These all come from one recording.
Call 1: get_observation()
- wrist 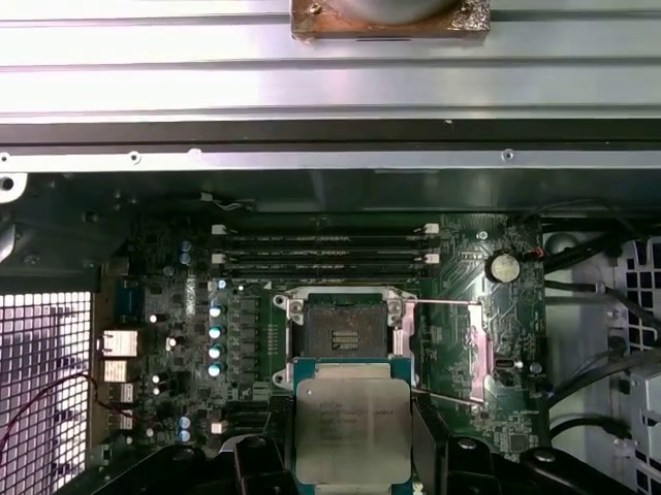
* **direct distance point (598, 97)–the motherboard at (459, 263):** 176 mm.
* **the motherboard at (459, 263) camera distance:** 295 mm.
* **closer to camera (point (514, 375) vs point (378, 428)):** Point (378, 428).
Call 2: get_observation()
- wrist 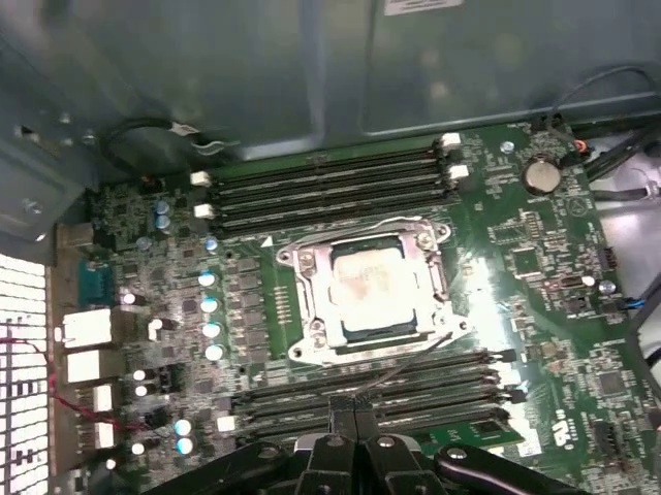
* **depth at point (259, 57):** 171 mm.
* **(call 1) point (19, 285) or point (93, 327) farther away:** Point (93, 327).
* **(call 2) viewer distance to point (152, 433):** 220 mm.
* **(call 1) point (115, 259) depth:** 275 mm.
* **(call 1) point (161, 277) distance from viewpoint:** 298 mm.
